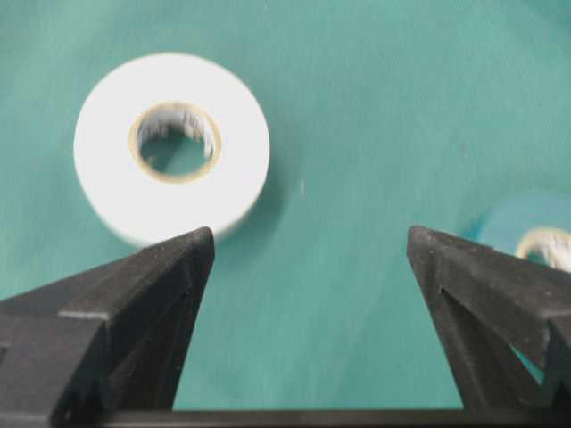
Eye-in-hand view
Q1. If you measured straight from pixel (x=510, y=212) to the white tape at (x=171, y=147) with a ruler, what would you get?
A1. 5.8 inches

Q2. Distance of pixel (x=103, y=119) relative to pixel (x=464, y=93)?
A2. 6.6 inches

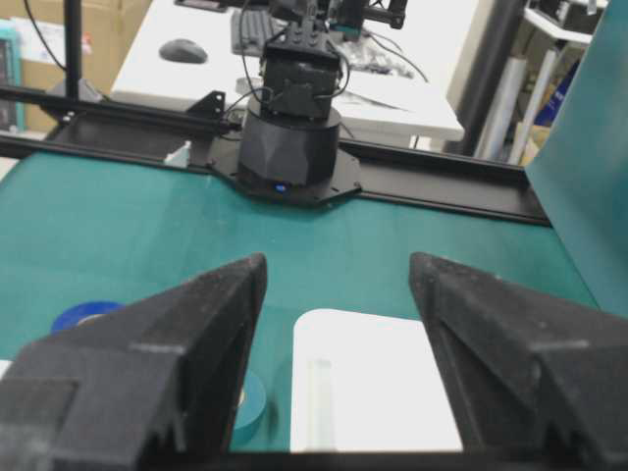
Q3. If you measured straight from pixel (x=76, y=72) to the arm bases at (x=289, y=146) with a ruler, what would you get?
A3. 14.0 inches

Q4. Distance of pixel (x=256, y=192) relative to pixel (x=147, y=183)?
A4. 5.3 inches

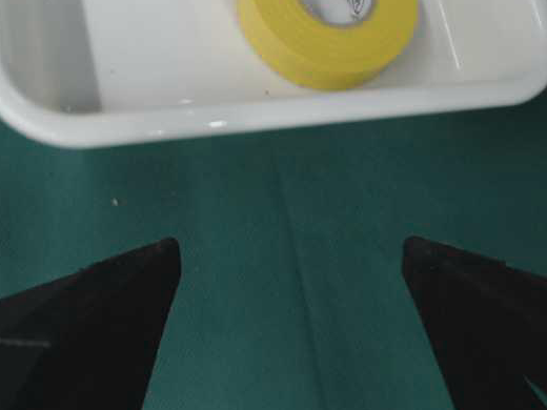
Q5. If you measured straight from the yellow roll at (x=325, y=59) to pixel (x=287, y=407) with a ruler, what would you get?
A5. 5.4 inches

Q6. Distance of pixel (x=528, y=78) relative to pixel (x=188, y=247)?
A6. 5.9 inches

